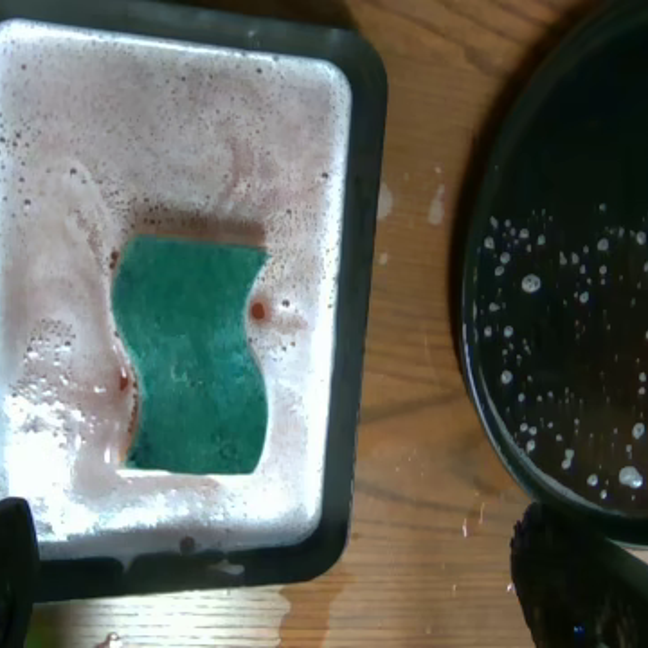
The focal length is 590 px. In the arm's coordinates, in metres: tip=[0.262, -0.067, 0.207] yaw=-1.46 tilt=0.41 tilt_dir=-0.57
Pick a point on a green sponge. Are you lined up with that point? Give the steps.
Green sponge: at (182, 287)
Going straight down, the gripper lands at: (171, 342)
Gap right in the image ≈ 0.006 m
Gap up in the image ≈ 0.026 m
Image right, in the arm's axes = (cos(yaw), sin(yaw)) = (cos(-1.46), sin(-1.46)) = (0.111, -0.994)
Image up, in the arm's axes = (-sin(yaw), cos(yaw)) = (0.994, 0.111)
Move = gap right × image right + gap up × image up = 0.006 × (0.111, -0.994) + 0.026 × (0.994, 0.111) = (0.027, -0.003) m
Goal = tip + move = (0.262, -0.067) + (0.027, -0.003) = (0.289, -0.070) m
Distance to move = √(0.027² + (-0.003)²) = 0.027 m
Lined up (within 0.02 m)? 0.027 ≥ 0.02, so no
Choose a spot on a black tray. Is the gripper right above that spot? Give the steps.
Black tray: at (166, 573)
Going straight down, the gripper lands at: (171, 342)
Gap right in the image ≈ -0.005 m
Gap up in the image ≈ -0.122 m
Image right, in the arm's axes = (cos(yaw), sin(yaw)) = (cos(-1.46), sin(-1.46)) = (0.111, -0.994)
Image up, in the arm's axes = (-sin(yaw), cos(yaw)) = (0.994, 0.111)
Move = gap right × image right + gap up × image up = -0.005 × (0.111, -0.994) + (-0.122) × (0.994, 0.111) = (-0.122, -0.009) m
Goal = tip + move = (0.262, -0.067) + (-0.122, -0.009) = (0.140, -0.076) m
Distance to move = √((-0.122)² + (-0.009)²) = 0.122 m
Lined up (within 0.02 m)? 0.122 ≥ 0.02, so no
